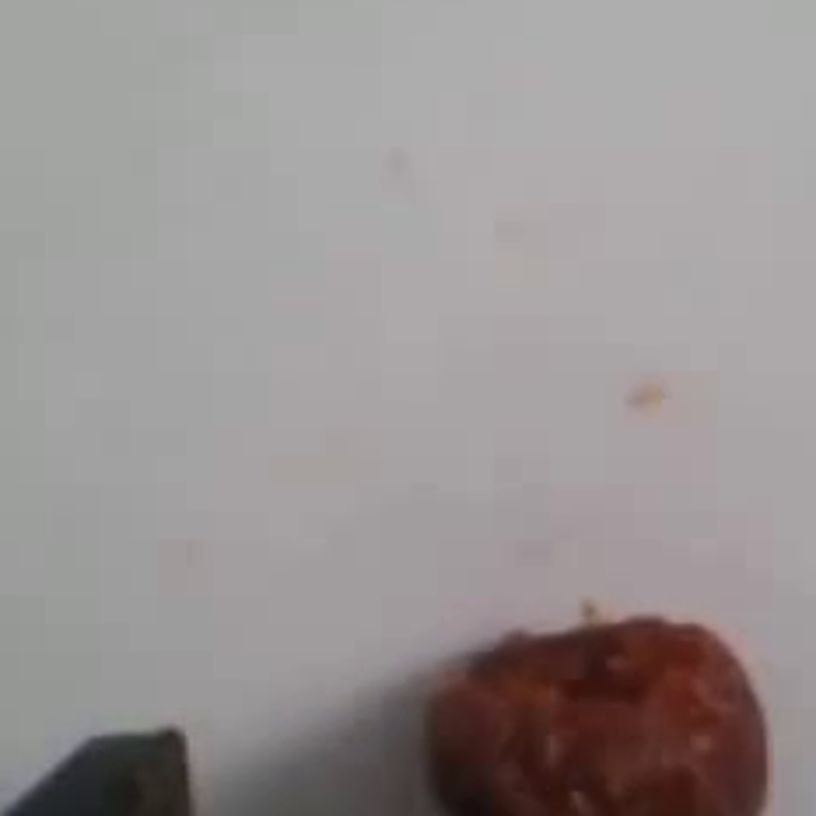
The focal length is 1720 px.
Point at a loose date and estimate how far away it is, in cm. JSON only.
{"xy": [604, 779], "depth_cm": 11.9}
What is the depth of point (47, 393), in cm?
13.0
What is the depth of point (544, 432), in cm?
13.6
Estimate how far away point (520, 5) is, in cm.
13.2
